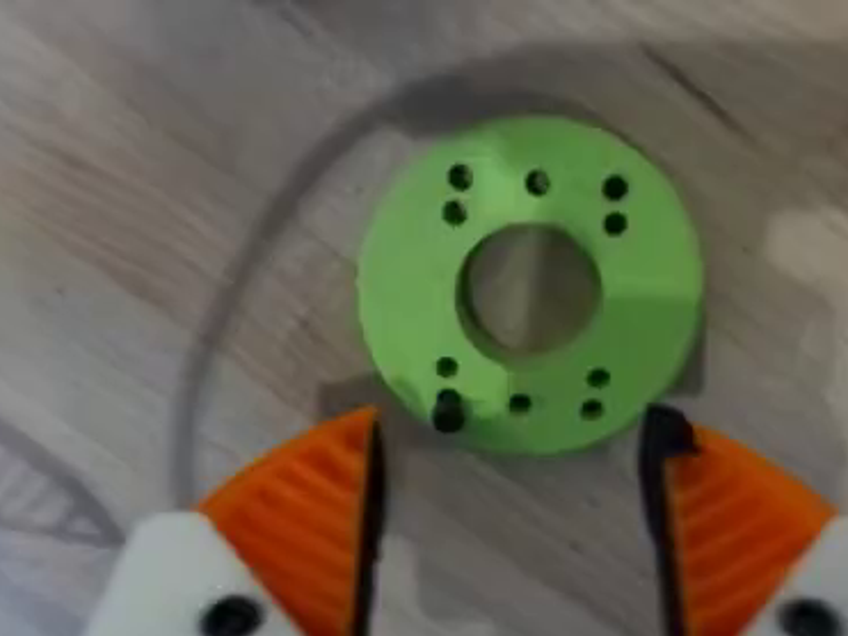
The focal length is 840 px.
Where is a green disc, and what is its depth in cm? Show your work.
Location: (529, 170)
Endpoints: (360, 284), (700, 284)
Size in the image = 700 − 360 = 340 px
Physical size ≈ 8.6 cm
Distance = focal length × physical size / size in the image = 840 × 8.6 / 340 = 21.2 cm
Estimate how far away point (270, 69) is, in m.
0.217
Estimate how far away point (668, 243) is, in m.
0.207
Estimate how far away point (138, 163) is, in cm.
22.5
